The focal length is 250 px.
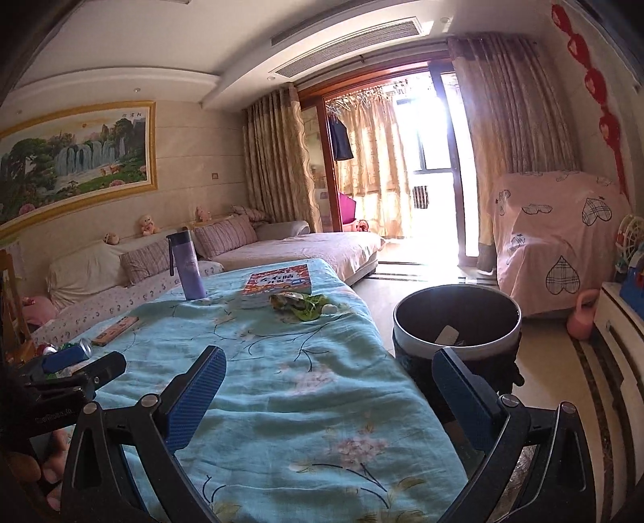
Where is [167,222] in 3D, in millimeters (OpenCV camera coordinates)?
(-1713, -580, 2222)

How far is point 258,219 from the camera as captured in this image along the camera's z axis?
9.309 ft

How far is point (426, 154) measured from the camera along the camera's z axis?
3.114m

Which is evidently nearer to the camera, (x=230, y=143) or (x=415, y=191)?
(x=230, y=143)

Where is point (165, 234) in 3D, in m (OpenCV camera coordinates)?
(-1.627, -0.417, 2.085)

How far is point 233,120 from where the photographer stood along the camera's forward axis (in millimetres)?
2715

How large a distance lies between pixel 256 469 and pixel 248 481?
0.015 m

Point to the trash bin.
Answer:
(457,322)

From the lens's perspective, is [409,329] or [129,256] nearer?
[409,329]

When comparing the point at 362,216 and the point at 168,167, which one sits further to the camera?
the point at 362,216

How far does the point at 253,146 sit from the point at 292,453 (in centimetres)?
332.5

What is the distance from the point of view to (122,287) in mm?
1534

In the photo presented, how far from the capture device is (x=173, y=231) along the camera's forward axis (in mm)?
2189

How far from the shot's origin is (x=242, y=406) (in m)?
0.239

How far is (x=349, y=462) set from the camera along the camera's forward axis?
16.2 cm

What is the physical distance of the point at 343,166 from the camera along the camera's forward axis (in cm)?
379.1

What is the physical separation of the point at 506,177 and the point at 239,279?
1.894m

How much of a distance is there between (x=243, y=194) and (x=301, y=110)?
1336 millimetres
